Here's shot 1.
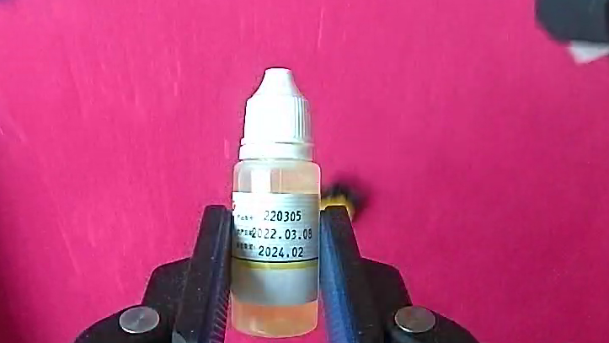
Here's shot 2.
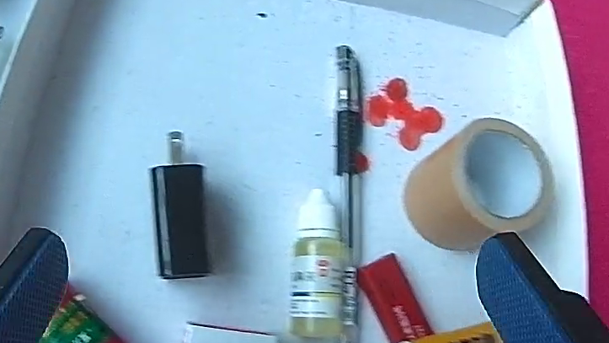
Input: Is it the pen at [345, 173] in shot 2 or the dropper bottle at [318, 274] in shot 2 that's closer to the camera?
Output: The dropper bottle
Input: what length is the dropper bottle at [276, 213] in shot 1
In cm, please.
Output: 6.3cm
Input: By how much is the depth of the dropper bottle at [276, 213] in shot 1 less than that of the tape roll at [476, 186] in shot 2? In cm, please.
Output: 8.9cm
